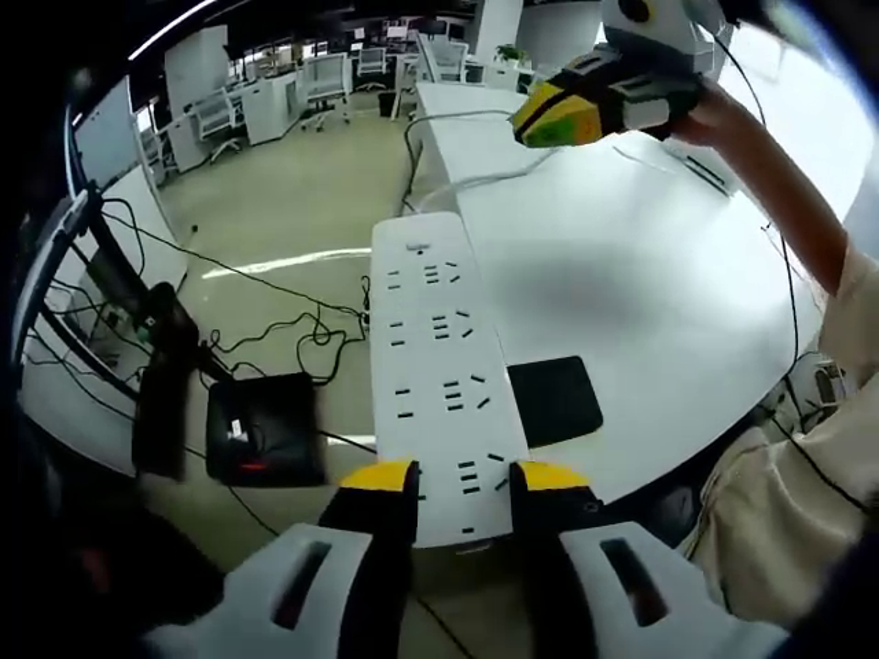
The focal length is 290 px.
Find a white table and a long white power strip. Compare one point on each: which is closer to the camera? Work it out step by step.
White table: pixel (646, 275), depth ~ 24.4 cm
Long white power strip: pixel (437, 343), depth ~ 16.0 cm
Comparison: 16.0 < 24.4
Closer to the camera: long white power strip
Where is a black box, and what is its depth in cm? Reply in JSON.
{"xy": [260, 427], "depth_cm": 70.8}
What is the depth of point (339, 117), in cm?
268.4
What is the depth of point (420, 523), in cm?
10.8
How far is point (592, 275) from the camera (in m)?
0.229
